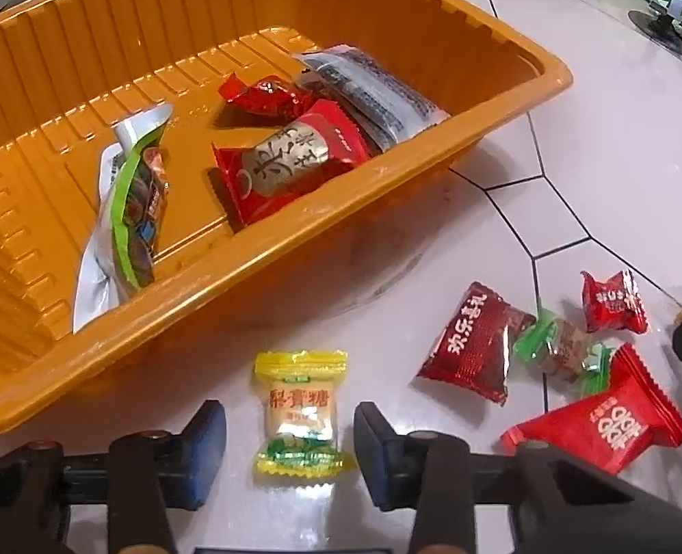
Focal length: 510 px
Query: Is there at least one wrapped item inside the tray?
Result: Yes, there are wrapped items inside the tray.
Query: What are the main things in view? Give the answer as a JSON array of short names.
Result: ["orange tray", "green-and-white packet", "small red candy in the tray", "red-and-gold packet", "clear greyish packet", "yellow-wrapped candy", "dark red packet", "candy with green wrapper ends", "small red candy outside the tray", "bright red packet with white print", "gripper fingers"]
Query: Between the yellow candy at (302,412) and the green-wrapped candy at (562,351), what's the distance?
Result: Just about 10.4 cm.
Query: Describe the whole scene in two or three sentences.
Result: An orange plastic tray holding several wrapped snacks sits on a pale tiled surface with dark lines. More wrapped candies and packets lie outside the tray, mostly to the right. Two dark gripper fingers reach in from the bottom, with a yellow-wrapped candy between them.
Query: I want to know how far the green-and-white packet at (131,204) is from the camera.
Result: Roughly 17.8 cm from the viewpoint.
Query: Depth to the point at (237,497), please.
Result: Close to 15.8 cm.
Query: Check if the yellow candy at (302,412) is closer to camera than the point at (548,502).
Result: No.
